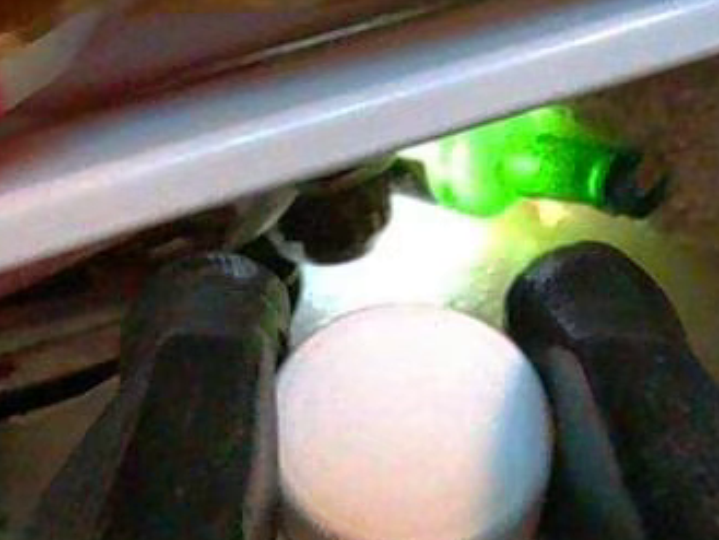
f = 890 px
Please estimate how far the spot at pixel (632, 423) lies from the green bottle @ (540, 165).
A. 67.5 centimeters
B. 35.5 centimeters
B
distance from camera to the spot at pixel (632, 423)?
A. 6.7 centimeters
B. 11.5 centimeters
A
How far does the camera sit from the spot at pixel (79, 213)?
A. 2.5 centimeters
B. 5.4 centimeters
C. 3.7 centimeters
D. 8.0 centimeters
D
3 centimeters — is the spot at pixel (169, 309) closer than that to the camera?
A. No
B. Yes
A
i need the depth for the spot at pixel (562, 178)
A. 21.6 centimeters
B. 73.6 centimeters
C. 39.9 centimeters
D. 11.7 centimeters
C
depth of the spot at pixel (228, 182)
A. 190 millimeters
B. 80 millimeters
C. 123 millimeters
B
